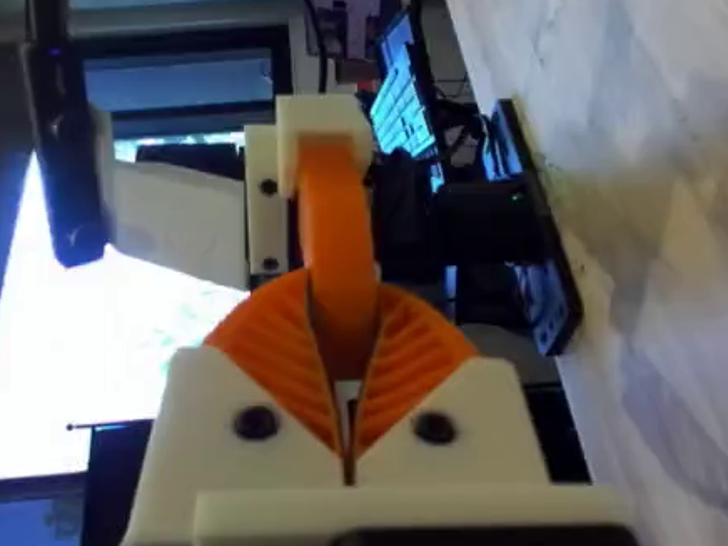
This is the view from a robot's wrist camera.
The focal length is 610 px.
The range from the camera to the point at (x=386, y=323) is 0.170 meters.
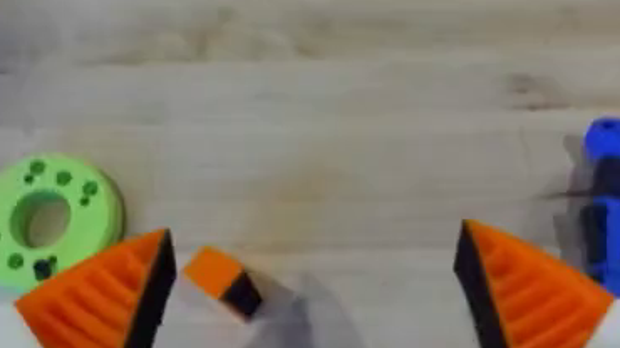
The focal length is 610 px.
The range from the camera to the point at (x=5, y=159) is 0.407 meters.
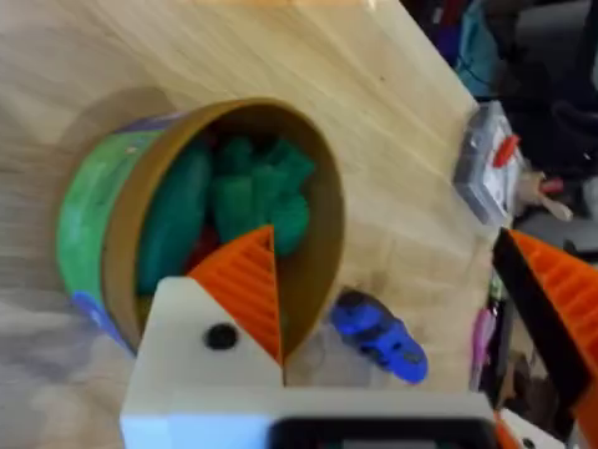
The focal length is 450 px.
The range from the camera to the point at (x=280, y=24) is 0.340 meters.
